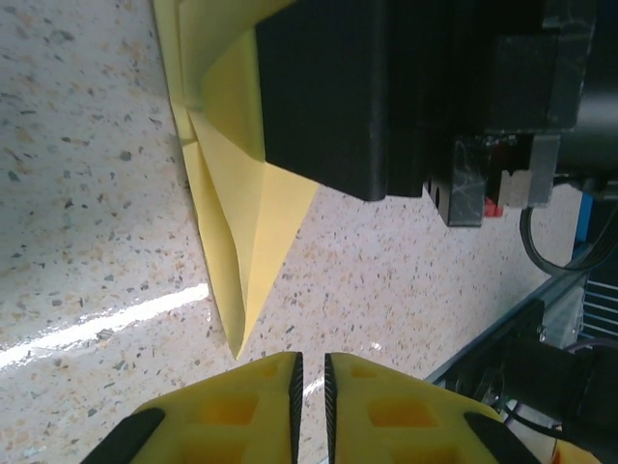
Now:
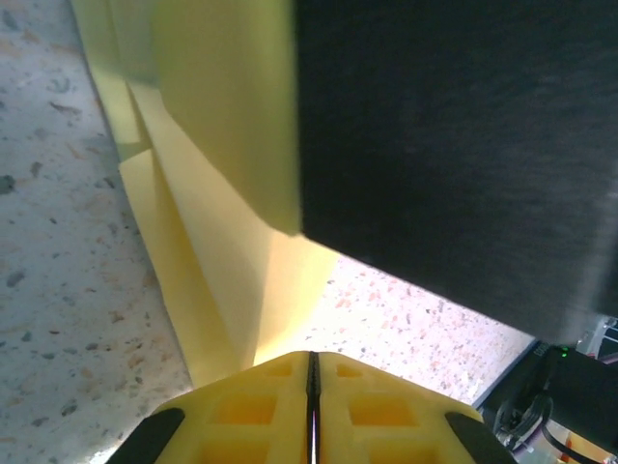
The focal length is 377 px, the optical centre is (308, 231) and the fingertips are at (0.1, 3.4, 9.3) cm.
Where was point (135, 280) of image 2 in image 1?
[182, 215]
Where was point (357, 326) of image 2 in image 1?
[321, 274]
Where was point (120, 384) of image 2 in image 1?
[171, 277]
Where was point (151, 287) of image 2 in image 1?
[190, 221]
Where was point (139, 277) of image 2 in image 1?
[184, 214]
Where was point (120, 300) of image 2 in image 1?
[173, 226]
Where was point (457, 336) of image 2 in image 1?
[408, 304]
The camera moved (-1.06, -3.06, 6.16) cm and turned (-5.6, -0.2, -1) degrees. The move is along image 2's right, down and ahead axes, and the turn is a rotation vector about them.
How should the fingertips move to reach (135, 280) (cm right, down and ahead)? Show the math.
Match in image 1: (182, 215)
Lens distortion: small
Corrected for the turn = (182, 215) rotated by (5.6, 0.2, 1) degrees = (183, 176)
Disparity in y = 176 - 280 = -104 px
Pixels from centre = 176 - 231 = -55 px
Depth = (focal length × move down - pixels from centre × move ahead) / disparity = (377 × (-3.06) - (-55) × 6.16) / (-104) = (-1153.62 - (-338.8)) / (-104) = -814.82 / (-104) = 7.8 cm
Right of the camera = (x - centre x) × depth / focal length = (135 - 308) × 7.8 / 377 = -3.6 cm
Down from the camera = (y - centre y) × depth / focal length = (280 - 231) × 7.8 / 377 = 1.0 cm
From the fingertips = (right, down, depth) - fingertips = (-3.6, 1.0, 7.8) - (0.1, 3.4, 9.3) = (-3.7, -2.4, -1.5) cm
Between the fingers? no
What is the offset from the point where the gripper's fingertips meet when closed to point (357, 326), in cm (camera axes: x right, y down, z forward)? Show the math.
Match in image 1: (321, 274)
Lens distortion: small
Corrected for the turn = (321, 274) rotated by (5.6, 0.2, 1) degrees = (322, 237)
Disparity in y = 237 - 326 = -89 px
Pixels from centre = 237 - 231 = 6 px
Depth = (focal length × move down - pixels from centre × move ahead) / disparity = (377 × (-3.06) - 6 × 6.16) / (-89) = (-1153.62 - 36.96) / (-89) = -1190.58 / (-89) = 13.4 cm
Right of the camera = (x - centre x) × depth / focal length = (357 - 308) × 13.4 / 377 = 1.7 cm
Down from the camera = (y - centre y) × depth / focal length = (326 - 231) × 13.4 / 377 = 3.4 cm
From the fingertips = (right, down, depth) - fingertips = (1.7, 3.4, 13.4) - (0.1, 3.4, 9.3) = (1.6, 0.0, 4.1) cm
Between the fingers? no
